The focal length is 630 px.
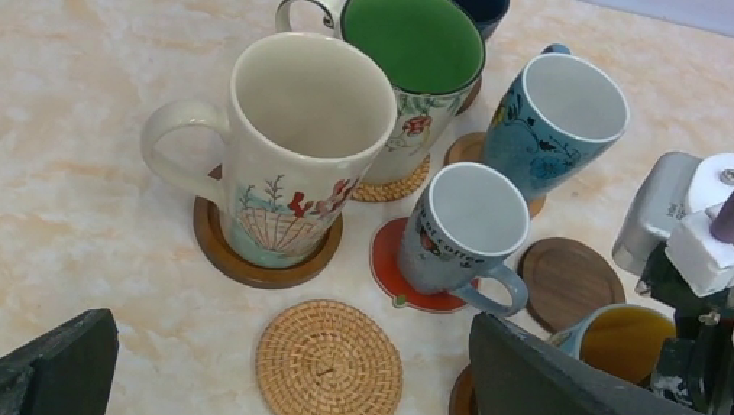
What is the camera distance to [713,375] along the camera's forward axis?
9.26 inches

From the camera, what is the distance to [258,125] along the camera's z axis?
385mm

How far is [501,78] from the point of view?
2.032 ft

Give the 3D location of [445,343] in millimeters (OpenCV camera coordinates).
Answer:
(55, 98, 452)

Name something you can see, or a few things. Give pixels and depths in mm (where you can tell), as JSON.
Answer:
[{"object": "tall cream floral ceramic mug", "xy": [303, 140]}, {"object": "tan wooden coaster", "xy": [465, 148]}, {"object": "round dark brown wooden coaster", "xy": [214, 242], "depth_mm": 429}, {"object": "light blue bird-printed mug", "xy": [553, 119]}, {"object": "woven tan coaster", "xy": [391, 188], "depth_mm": 504}, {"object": "round rattan coaster", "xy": [327, 369], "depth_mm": 409}]

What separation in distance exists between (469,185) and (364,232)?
9.4cm

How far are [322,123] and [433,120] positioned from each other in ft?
0.27

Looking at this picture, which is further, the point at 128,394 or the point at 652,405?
the point at 128,394

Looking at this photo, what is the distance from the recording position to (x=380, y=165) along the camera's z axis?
474mm

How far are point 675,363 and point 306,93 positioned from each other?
243mm

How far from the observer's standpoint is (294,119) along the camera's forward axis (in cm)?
39.9

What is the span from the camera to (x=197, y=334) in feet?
1.30

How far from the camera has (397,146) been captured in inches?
17.89

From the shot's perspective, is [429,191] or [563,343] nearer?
[563,343]

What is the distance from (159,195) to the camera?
1.456 ft

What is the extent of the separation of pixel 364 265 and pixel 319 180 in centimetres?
14.8

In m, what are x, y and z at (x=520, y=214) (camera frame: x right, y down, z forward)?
(0.097, 0.005, 0.420)

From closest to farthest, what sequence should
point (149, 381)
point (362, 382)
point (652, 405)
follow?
point (652, 405) → point (149, 381) → point (362, 382)
